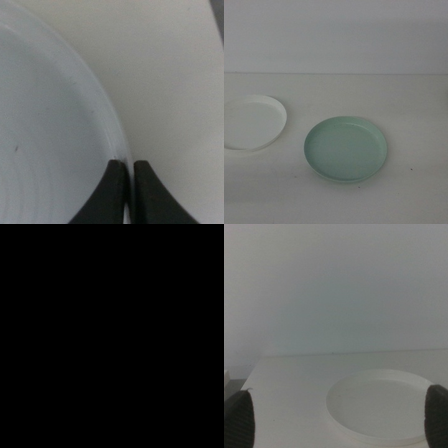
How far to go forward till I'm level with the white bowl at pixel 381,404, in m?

0.280

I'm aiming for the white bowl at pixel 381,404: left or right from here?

right

